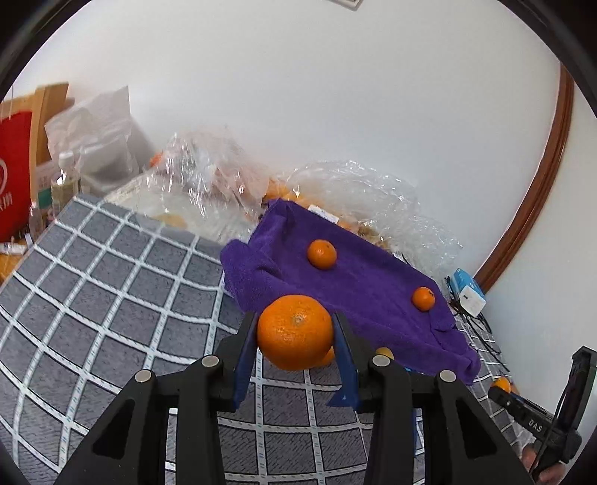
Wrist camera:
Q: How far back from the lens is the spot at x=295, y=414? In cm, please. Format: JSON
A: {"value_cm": 14}
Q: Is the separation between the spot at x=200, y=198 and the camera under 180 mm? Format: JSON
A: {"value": false}
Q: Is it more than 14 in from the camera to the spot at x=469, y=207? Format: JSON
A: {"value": true}
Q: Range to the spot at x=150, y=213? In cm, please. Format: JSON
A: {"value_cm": 22}
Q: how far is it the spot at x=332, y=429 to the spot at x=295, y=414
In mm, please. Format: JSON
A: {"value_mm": 33}
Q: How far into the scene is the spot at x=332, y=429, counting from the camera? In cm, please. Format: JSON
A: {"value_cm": 14}
